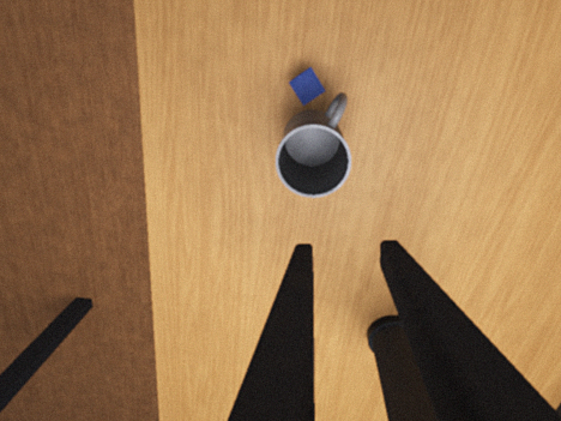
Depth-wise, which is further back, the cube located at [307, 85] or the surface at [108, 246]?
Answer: the surface at [108, 246]
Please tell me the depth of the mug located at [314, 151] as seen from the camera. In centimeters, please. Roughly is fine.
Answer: 43 centimeters
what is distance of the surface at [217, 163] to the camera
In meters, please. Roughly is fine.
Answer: 0.46 meters
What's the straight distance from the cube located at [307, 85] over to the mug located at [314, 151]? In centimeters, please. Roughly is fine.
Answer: 10 centimeters
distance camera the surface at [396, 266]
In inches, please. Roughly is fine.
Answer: 4 inches
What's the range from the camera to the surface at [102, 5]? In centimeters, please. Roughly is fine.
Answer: 107 centimeters
